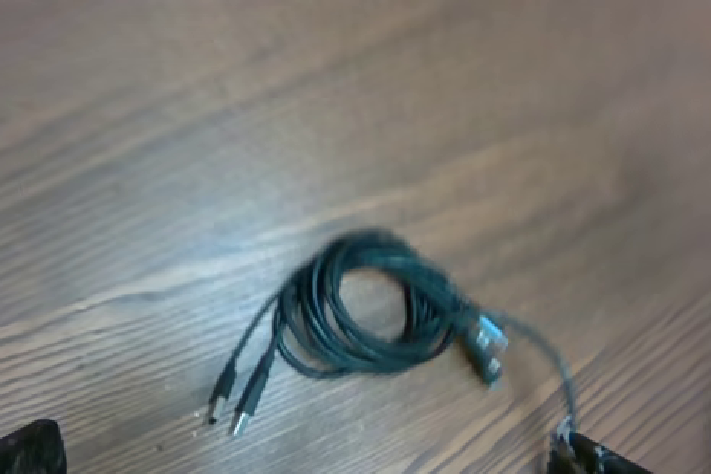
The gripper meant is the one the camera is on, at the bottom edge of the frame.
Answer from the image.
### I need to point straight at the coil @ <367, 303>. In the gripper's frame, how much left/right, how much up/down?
1.4 inches right, 3.3 inches down.

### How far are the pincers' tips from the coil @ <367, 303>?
9.0 inches.

